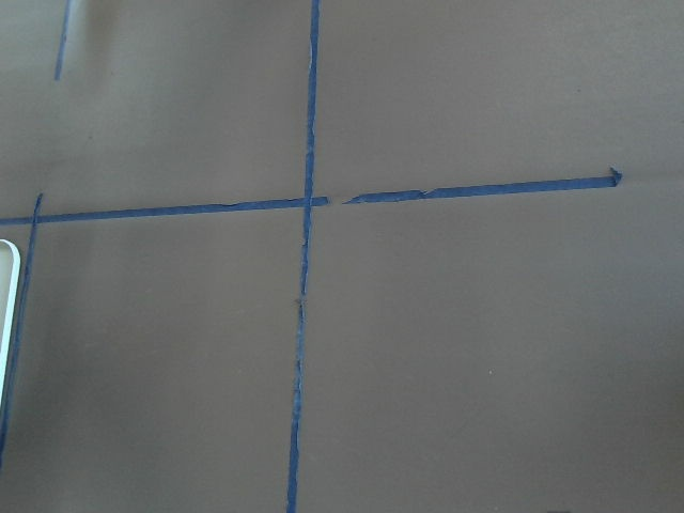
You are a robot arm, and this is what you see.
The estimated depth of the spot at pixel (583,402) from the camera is 42.8 centimeters.
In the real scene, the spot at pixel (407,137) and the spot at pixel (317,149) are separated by 10.2 centimeters, point to point.
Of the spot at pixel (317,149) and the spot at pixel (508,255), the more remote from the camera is the spot at pixel (317,149).
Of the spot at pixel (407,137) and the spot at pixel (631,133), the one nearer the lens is the spot at pixel (631,133).
